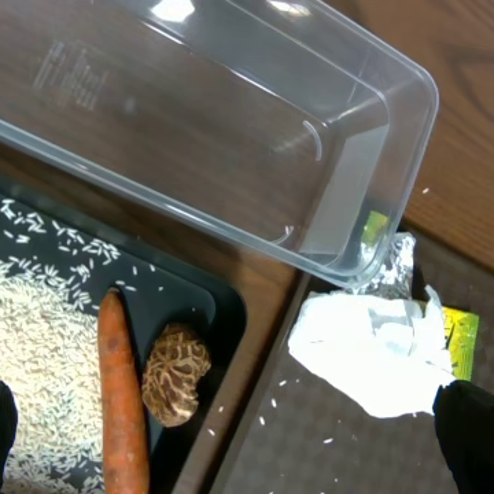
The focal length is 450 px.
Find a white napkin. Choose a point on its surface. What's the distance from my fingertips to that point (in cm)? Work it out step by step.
Where the fingertips would meet: pixel (224, 405), depth ~ 9.5 cm
White napkin: pixel (367, 340), depth ~ 30.9 cm
Forward = object depth - fingertip depth = 30.9 - 9.5 = 21.4 cm
Right of the fingertips ~ 9.7 cm
Down from the fingertips ~ 3.1 cm
Total distance = sqrt(forward**2 + right**2 + down**2) = sqrt(21.4**2 + 9.7**2 + 3.1**2) = 23.7 cm
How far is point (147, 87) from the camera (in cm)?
30.1
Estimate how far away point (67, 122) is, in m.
0.287
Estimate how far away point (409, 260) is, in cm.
32.8
